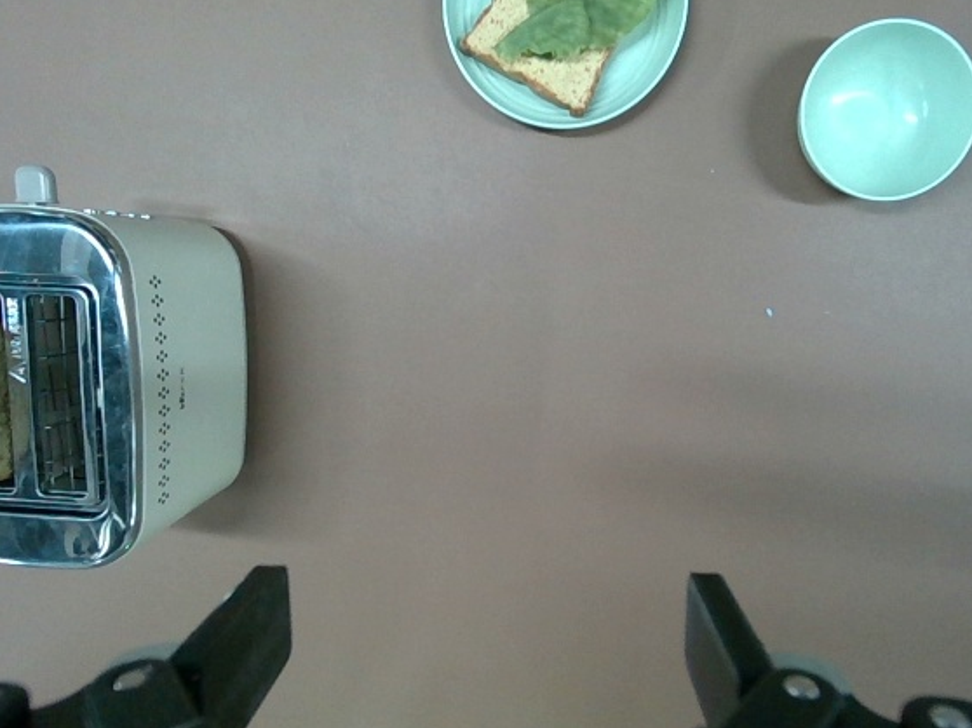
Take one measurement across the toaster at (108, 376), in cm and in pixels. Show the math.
Actual span: about 25.0 cm
Edge pixels: (108, 209), (108, 561)
Span in the image = 561 - 209 = 352 px
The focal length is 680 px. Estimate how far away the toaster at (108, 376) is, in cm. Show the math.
Depth = focal length * actual span / span in the image = 680 * 25.0 / 352 = 48.3 cm
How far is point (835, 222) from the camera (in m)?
0.578
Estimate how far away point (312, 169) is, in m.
0.597
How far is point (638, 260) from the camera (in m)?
0.593
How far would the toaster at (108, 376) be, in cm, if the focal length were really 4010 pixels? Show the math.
Depth = focal length * actual span / span in the image = 4010 * 25.0 / 352 = 284.8 cm
